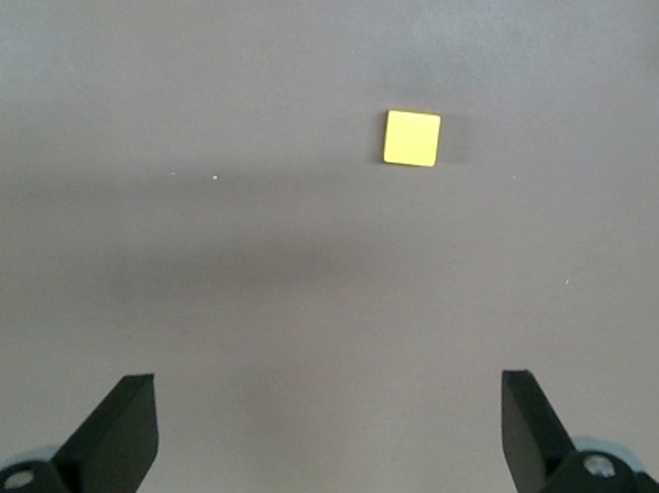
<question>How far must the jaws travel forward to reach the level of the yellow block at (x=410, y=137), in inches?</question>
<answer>16.4</answer>
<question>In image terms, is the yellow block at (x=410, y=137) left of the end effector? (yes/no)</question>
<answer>No.</answer>
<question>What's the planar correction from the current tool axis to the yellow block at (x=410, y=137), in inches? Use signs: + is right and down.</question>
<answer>[2.2, -1.7]</answer>
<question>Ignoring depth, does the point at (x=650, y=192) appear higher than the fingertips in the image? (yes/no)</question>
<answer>Yes.</answer>
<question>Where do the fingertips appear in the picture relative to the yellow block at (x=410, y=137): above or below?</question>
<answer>Below.</answer>
